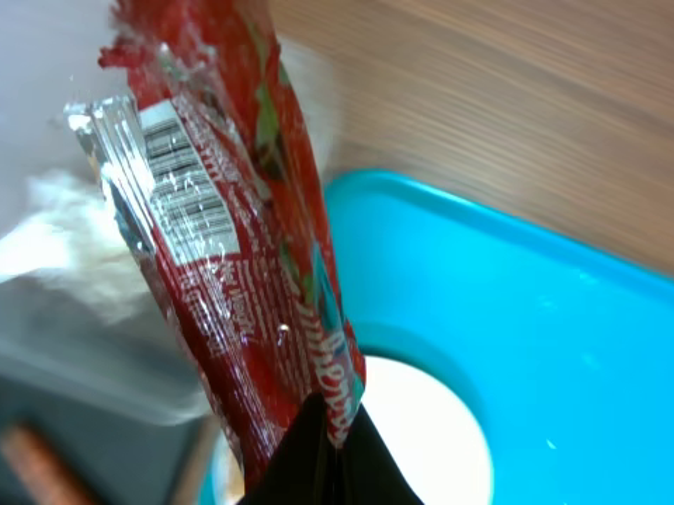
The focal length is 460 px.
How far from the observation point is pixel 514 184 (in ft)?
1.000

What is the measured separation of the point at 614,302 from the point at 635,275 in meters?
0.023

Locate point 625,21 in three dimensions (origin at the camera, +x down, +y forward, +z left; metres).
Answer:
(-0.147, 0.290, -0.184)

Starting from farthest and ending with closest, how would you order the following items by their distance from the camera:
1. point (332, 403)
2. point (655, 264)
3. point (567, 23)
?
point (655, 264)
point (567, 23)
point (332, 403)

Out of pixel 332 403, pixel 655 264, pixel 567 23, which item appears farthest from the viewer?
pixel 655 264

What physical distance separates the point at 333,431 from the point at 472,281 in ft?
0.833

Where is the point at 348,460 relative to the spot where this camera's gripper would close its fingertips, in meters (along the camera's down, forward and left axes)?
(-0.004, -0.030, -0.003)

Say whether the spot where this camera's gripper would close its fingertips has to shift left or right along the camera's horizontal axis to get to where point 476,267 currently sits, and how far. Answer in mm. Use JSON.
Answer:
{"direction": "right", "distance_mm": 96}

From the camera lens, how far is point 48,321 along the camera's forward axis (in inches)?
12.58

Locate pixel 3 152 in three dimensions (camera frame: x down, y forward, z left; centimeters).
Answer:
(-6.8, 30.3, 22.5)

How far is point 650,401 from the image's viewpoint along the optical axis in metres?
0.323

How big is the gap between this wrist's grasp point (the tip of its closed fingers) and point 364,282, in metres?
0.218

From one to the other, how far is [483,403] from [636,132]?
0.688 ft

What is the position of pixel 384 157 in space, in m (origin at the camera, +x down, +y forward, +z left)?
(-0.063, 0.303, -0.031)

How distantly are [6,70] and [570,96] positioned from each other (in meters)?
0.370

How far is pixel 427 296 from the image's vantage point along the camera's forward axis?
313mm

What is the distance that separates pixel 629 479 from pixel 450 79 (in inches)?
12.36

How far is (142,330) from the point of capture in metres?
0.319

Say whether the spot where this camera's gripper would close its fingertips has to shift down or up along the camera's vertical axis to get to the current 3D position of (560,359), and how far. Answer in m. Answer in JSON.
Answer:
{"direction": "down", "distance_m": 0.041}

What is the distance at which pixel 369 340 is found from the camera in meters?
0.317

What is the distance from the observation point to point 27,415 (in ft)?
1.084

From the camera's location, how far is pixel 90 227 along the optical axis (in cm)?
30.9

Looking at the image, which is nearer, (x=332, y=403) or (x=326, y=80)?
(x=332, y=403)

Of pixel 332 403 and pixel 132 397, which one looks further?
pixel 132 397

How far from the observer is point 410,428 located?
0.318 m

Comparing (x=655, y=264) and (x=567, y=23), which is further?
(x=655, y=264)
